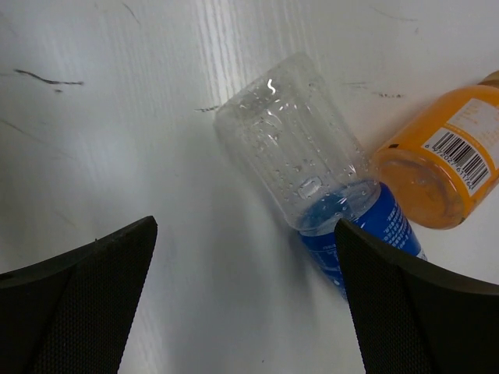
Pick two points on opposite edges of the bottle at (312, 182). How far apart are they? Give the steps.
Actual size ≈ 7.4 cm
Opposite edges: (278, 204), (364, 152)
Size in the image = √((364 − 278)² + (204 − 152)²) = 100 px
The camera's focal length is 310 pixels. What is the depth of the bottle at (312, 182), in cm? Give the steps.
Distance from the camera = focal length × actual size ÷ size in the image = 310 × 7.4 ÷ 100 = 22.9 cm
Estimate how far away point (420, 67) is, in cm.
21.9
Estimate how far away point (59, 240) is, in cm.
20.6
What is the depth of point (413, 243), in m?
0.180
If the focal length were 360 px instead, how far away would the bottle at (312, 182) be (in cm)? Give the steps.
Distance from the camera = focal length × actual size ÷ size in the image = 360 × 7.4 ÷ 100 = 26.6 cm
